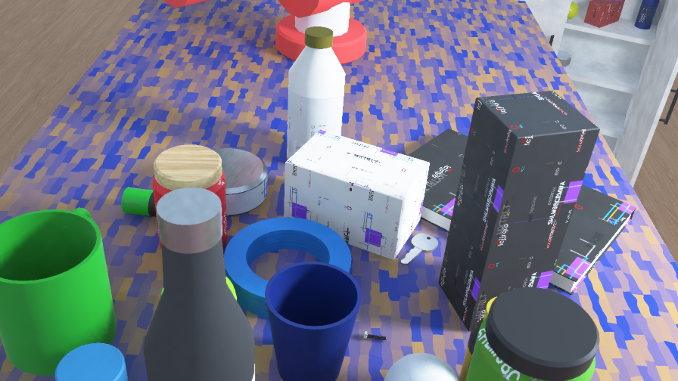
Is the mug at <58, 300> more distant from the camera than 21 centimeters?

yes

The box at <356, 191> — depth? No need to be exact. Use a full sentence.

The box at <356, 191> appears at a camera distance of 62 centimeters.

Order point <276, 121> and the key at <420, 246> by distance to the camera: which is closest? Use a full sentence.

Of point <276, 121> and the key at <420, 246>, the camera is closer to the key at <420, 246>.

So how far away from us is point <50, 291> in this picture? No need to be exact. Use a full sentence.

The camera sees point <50, 291> at a depth of 47 centimeters.

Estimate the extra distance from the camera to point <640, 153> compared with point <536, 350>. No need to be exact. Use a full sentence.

The depth gap between point <536, 350> and the farther point <640, 153> is 181 centimeters.

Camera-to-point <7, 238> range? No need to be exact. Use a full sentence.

From where the picture was taken, point <7, 238> is about 51 centimeters away.

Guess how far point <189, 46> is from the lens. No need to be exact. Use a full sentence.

Point <189, 46> has a depth from the camera of 103 centimeters.

